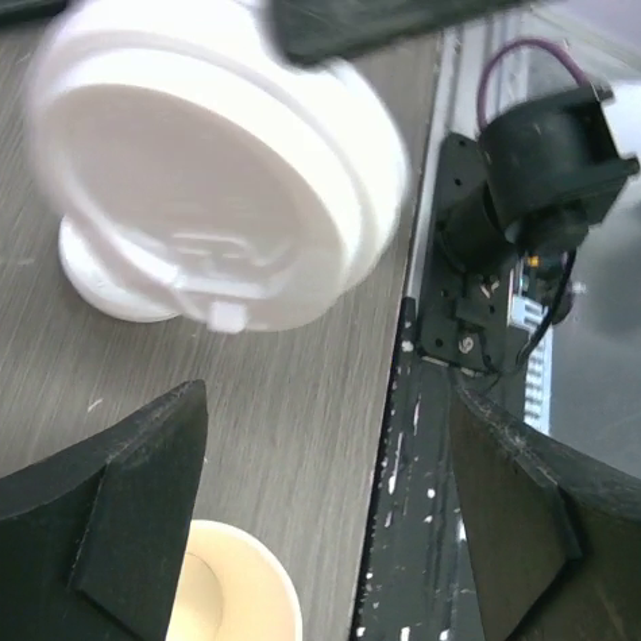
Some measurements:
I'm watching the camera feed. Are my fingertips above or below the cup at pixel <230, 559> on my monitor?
Above

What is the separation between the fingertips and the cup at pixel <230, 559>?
Approx. 136 mm

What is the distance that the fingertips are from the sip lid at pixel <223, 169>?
Approx. 63 mm

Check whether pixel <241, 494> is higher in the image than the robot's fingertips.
No

